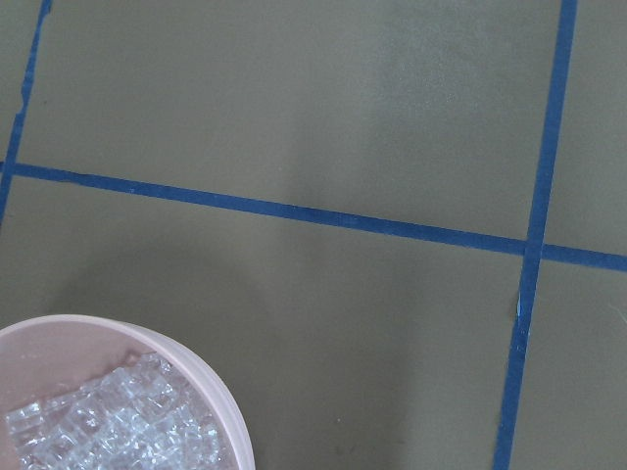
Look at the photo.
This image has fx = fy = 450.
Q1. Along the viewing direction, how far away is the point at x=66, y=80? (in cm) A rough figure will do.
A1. ~37 cm

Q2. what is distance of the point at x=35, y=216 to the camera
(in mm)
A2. ~361 mm

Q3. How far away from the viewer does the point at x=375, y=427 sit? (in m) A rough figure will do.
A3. ~0.30 m

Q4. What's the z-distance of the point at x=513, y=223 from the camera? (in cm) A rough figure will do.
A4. ~30 cm

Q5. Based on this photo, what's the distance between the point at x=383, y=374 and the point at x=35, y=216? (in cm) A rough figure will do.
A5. ~30 cm

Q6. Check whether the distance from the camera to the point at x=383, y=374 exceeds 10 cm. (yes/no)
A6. yes

